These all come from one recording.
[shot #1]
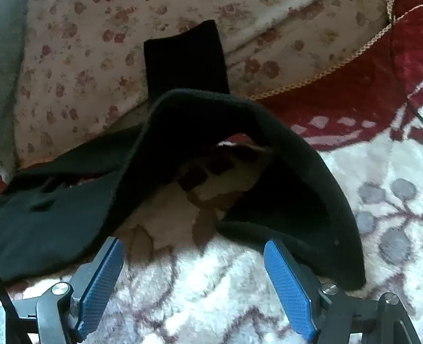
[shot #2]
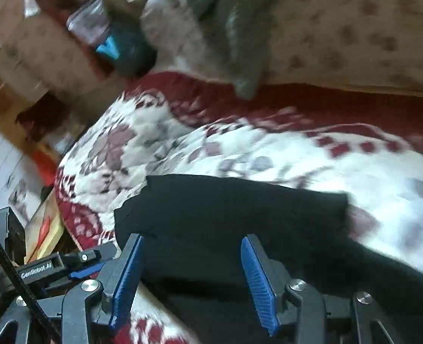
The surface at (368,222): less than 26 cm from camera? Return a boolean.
True
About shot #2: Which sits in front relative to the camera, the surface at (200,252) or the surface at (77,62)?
The surface at (200,252).
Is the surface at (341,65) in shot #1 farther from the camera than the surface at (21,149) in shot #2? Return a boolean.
False
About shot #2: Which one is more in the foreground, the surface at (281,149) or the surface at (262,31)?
The surface at (281,149).
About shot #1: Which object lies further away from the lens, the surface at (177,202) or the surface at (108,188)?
The surface at (108,188).
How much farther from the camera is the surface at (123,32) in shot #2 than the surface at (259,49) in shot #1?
59.0 cm.
